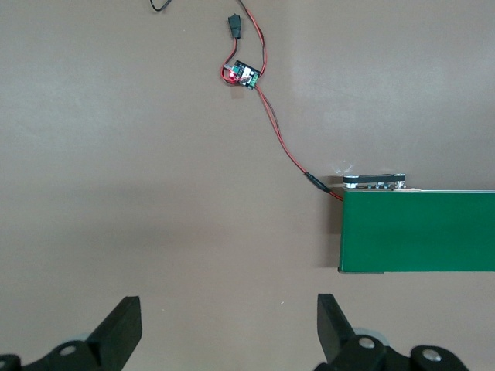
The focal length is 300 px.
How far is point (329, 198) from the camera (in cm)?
59.0
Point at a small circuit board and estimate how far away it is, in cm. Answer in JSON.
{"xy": [244, 75], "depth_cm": 53.9}
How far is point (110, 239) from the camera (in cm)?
60.4
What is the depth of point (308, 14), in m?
0.53
